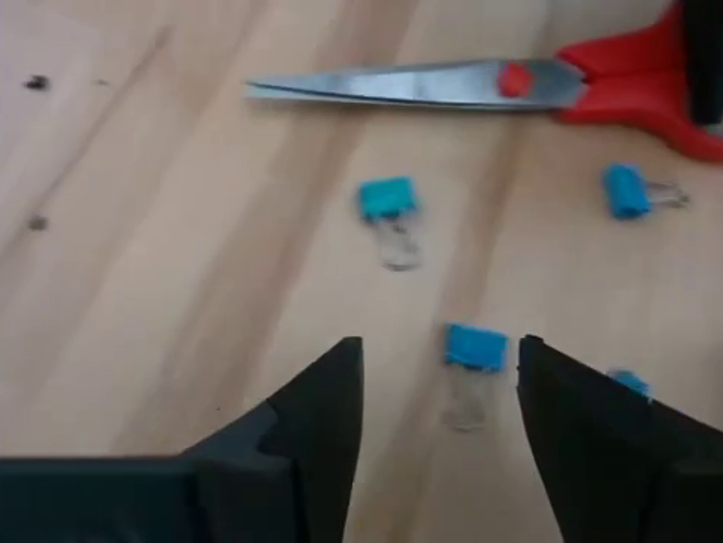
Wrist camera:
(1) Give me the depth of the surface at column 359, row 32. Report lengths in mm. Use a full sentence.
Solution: Along the camera's viewing axis, the surface at column 359, row 32 is 158 mm out.
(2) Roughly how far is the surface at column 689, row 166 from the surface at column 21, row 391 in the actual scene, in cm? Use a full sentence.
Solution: Going straight from the surface at column 689, row 166 to the surface at column 21, row 391 covers 19.4 cm.
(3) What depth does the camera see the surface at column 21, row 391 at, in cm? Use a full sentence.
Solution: The estimated depth of the surface at column 21, row 391 from the camera is 11.9 cm.
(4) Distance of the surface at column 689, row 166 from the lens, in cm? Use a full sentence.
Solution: The surface at column 689, row 166 has a depth from the camera of 14.4 cm.
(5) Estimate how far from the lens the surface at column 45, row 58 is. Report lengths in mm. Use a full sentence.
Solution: Seen from the camera, the surface at column 45, row 58 lies at a depth of 152 mm.
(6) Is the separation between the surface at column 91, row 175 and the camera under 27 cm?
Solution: yes
